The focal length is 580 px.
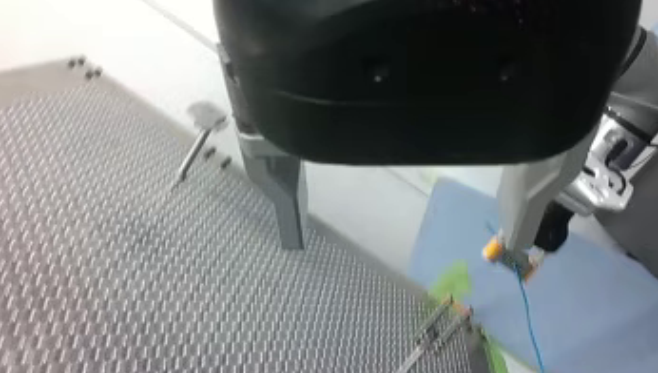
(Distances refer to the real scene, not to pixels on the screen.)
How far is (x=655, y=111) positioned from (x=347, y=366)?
501mm

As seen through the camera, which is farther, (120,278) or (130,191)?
(130,191)

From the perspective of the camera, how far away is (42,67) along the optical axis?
0.860 meters

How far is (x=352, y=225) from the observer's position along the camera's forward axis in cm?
145.7

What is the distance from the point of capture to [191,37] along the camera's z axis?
1.372 metres

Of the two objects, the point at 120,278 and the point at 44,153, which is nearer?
the point at 120,278

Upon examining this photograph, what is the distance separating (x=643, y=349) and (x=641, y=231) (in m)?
0.356

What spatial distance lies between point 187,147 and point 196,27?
556 millimetres

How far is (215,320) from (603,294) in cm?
103.8

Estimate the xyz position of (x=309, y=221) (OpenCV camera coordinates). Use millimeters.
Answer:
(-33, 59, 963)

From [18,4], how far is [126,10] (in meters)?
0.250

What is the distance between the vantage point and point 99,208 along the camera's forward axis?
66.0 cm

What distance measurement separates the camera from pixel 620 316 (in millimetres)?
1275

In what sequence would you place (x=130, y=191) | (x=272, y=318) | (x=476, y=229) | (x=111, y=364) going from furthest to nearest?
(x=476, y=229), (x=130, y=191), (x=272, y=318), (x=111, y=364)

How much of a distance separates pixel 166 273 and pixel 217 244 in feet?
0.380

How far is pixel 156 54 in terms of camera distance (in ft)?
4.567

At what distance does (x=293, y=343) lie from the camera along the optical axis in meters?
0.655

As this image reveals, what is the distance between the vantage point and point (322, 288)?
2.623 feet

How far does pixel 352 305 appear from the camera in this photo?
0.809 meters

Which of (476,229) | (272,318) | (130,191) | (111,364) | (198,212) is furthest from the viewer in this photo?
(476,229)

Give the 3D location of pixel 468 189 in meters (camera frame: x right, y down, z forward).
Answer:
(0.345, 0.007, 1.413)

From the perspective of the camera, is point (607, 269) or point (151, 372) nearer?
point (151, 372)

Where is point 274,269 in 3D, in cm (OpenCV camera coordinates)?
(-7.2, 11.0, 76.9)
